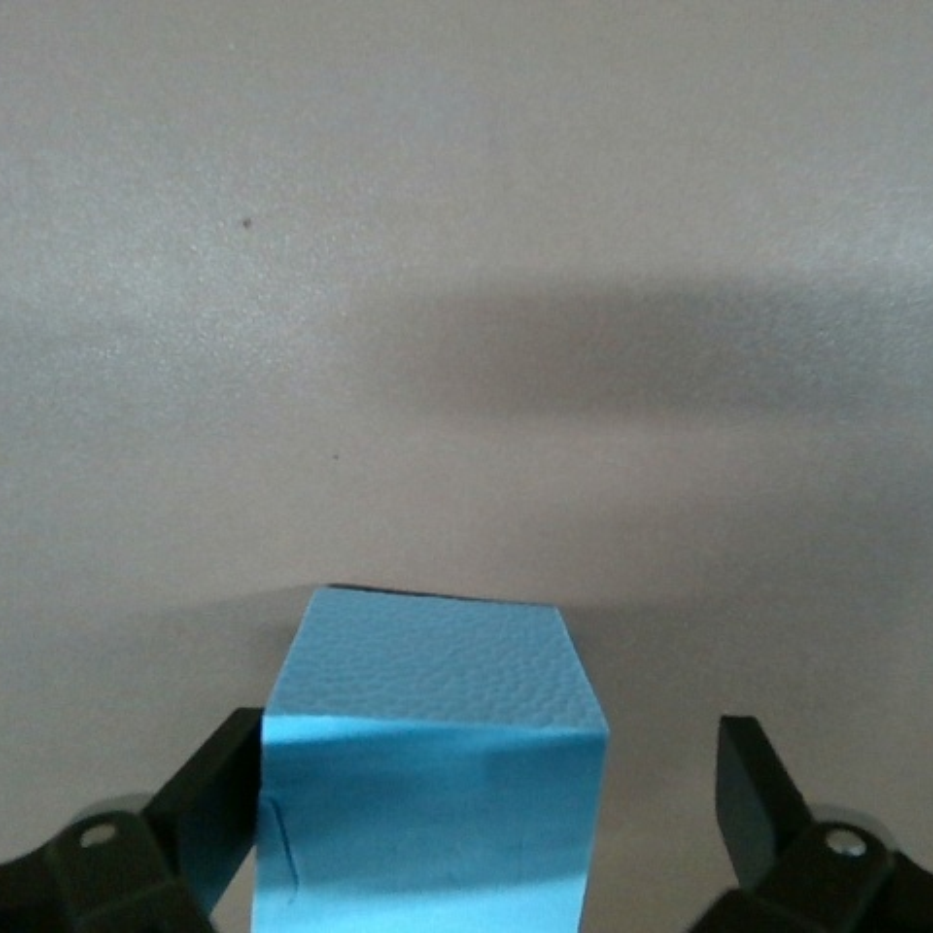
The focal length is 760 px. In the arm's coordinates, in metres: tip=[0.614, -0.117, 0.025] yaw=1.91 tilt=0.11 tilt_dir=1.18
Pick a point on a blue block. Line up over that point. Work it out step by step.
Blue block: at (432, 759)
Spot straight below the gripper: (497, 759)
Error right in the image ≈ -0.011 m
Error up in the image ≈ 0.020 m
Image right, in the arm's axes = (cos(yaw), sin(yaw)) = (cos(1.91), sin(1.91)) = (-0.333, 0.943)
Image up, in the arm's axes = (-sin(yaw), cos(yaw)) = (-0.943, -0.333)
Move = error right × image right + error up × image up = -0.011 × (-0.333, 0.943) + 0.020 × (-0.943, -0.333) = (-0.015, -0.017) m
Target = tip + move = (0.614, -0.117) + (-0.015, -0.017) = (0.599, -0.134) m
Distance to move = √((-0.015)² + (-0.017)²) = 0.023 m
Already lined up (within 0.02 m)? 0.023 ≥ 0.02, so no
